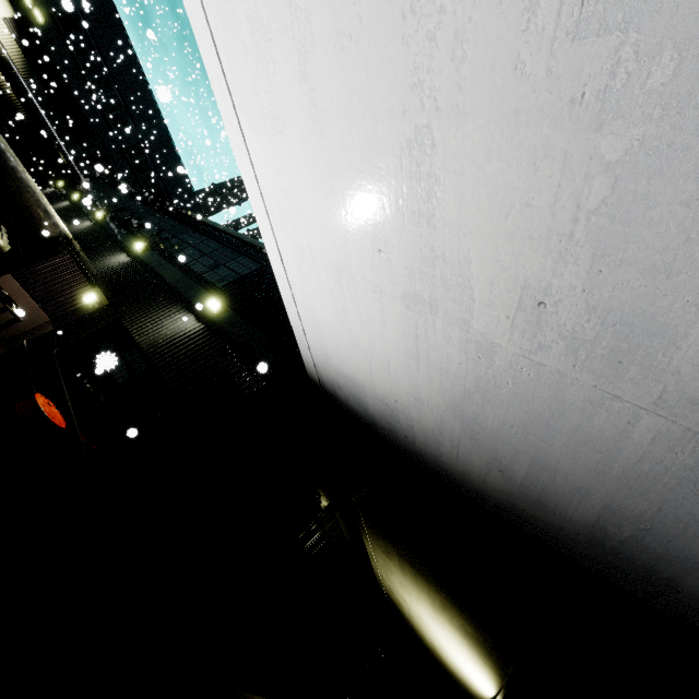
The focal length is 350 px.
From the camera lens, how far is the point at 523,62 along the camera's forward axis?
1.19 meters

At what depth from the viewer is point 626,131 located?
109cm

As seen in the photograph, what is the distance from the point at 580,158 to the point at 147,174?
124 ft

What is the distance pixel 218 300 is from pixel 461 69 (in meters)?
7.87

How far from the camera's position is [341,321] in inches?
127

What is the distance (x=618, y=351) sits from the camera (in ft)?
4.84

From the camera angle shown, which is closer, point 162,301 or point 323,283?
point 323,283

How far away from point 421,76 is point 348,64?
448 mm

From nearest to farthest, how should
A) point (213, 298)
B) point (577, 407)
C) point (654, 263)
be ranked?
point (654, 263), point (577, 407), point (213, 298)

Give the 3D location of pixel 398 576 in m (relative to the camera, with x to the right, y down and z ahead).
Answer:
(1.09, 5.09, 7.85)

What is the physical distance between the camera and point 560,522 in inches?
94.5

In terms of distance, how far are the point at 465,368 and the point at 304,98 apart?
6.26 feet

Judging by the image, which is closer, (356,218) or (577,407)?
(577,407)

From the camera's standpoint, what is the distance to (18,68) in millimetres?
23484

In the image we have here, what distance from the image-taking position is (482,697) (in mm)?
8172

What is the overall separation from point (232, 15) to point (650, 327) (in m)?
2.81

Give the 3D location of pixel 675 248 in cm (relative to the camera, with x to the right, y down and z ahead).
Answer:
(108, -33, 116)

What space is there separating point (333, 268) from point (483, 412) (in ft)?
5.13

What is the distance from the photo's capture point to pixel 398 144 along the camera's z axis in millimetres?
1739

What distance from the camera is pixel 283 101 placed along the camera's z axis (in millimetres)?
2193

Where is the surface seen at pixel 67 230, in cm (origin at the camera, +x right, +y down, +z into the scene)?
(-1128, -473, 1396)

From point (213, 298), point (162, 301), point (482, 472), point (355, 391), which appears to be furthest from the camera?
point (162, 301)

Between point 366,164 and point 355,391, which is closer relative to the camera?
point 366,164
